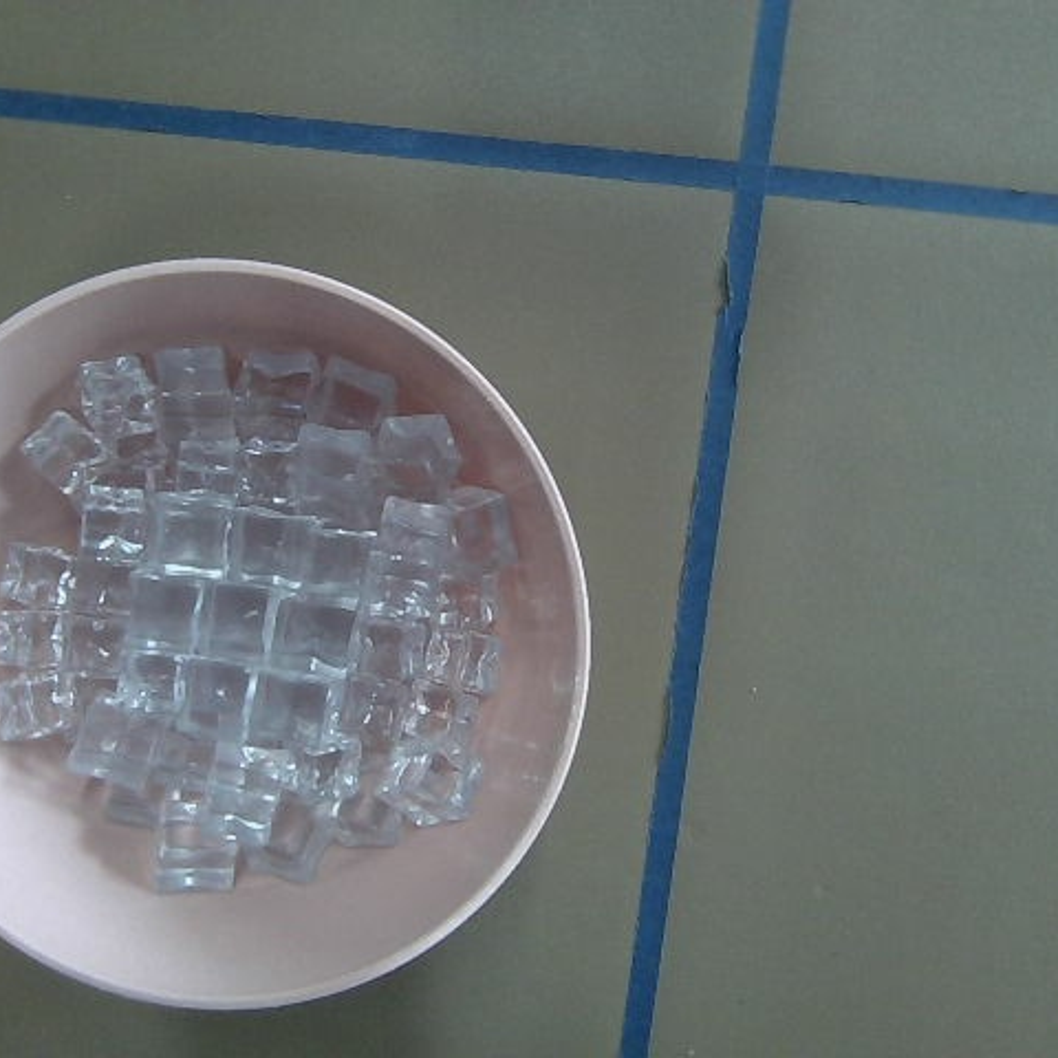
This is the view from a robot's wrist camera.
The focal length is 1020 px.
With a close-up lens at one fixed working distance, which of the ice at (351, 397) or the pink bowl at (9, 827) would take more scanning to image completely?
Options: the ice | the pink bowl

the pink bowl

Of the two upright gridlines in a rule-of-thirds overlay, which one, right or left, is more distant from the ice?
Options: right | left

right

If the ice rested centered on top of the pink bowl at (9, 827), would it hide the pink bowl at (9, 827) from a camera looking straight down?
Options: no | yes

no

